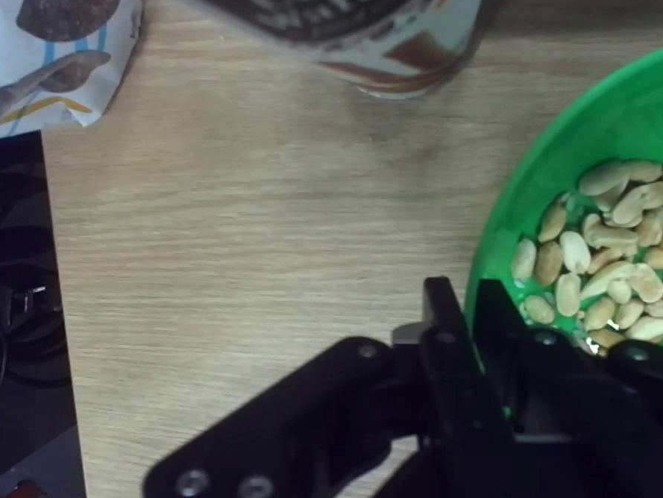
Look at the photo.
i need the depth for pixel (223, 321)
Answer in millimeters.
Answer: Approx. 261 mm
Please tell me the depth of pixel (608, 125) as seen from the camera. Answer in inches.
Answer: Approx. 7.1 in
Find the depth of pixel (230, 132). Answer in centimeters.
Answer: Approx. 24.3 cm
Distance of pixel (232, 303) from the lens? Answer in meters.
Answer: Approx. 0.258 m
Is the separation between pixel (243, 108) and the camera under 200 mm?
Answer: No
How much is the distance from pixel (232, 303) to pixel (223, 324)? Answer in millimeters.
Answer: Approx. 12 mm
